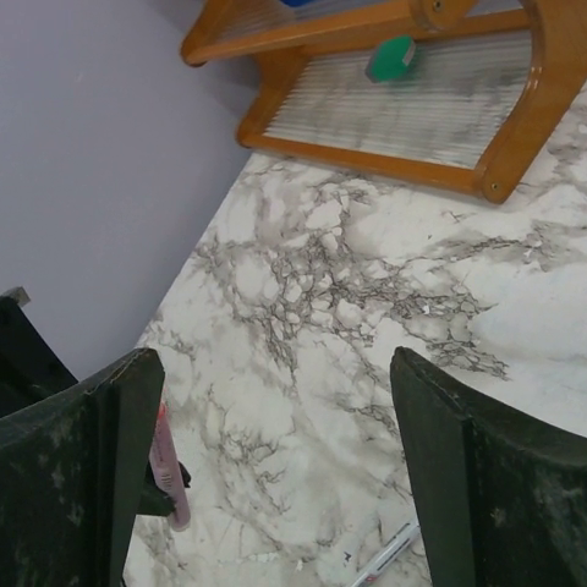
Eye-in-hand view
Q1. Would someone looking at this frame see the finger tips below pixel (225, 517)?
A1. no

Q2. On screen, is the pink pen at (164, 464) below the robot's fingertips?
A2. yes

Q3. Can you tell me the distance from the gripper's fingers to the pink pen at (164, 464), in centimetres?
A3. approximately 9.0 cm

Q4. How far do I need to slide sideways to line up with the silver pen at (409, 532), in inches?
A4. right by 3.3 in

